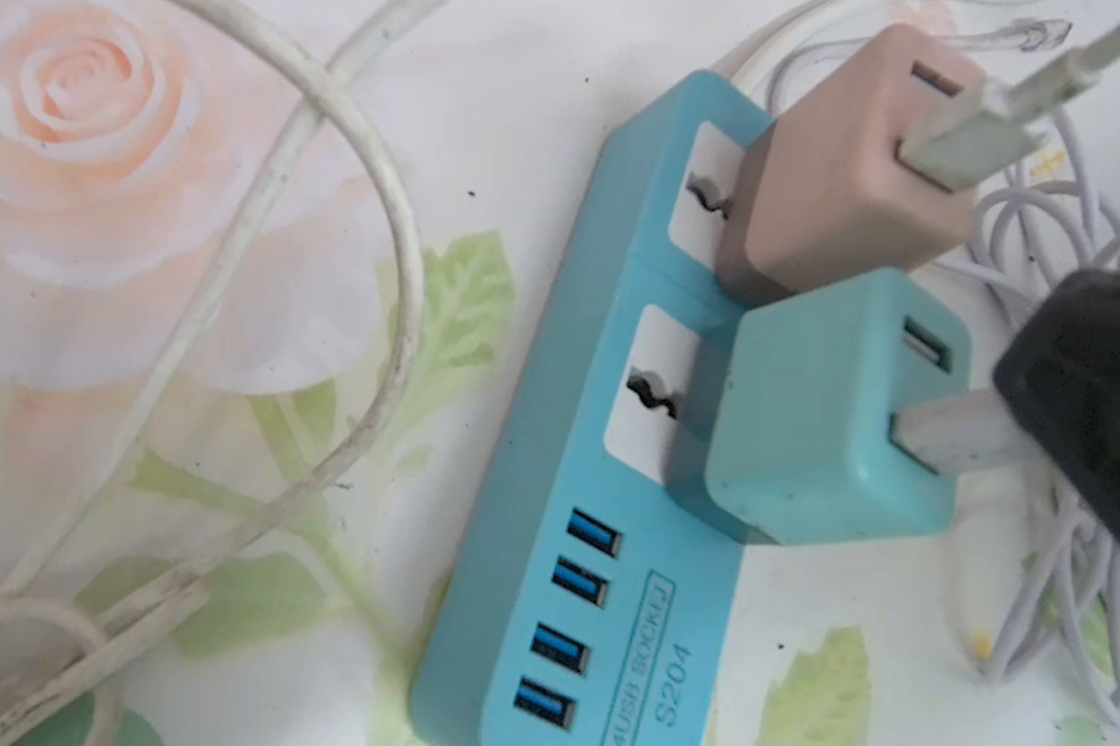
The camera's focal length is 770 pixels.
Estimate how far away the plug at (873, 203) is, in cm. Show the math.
Real span ≈ 4.2 cm
Endpoints: (793, 106), (922, 262)
Span in pixels = √((922 - 793)² + (262 - 106)²) = 202 px
Distance from the camera = focal length · real span / span in pixels = 770 · 4.2 / 202 = 16.0 cm
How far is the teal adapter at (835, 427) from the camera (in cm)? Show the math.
Real span ≈ 4.5 cm
Endpoints: (823, 541), (851, 278)
Span in pixels = √((851 - 823)² + (541 - 278)²) = 264 px
Distance from the camera = focal length · real span / span in pixels = 770 · 4.5 / 264 = 13.1 cm
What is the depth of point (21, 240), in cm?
15.4
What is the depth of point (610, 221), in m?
0.183
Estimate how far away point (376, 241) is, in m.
0.182
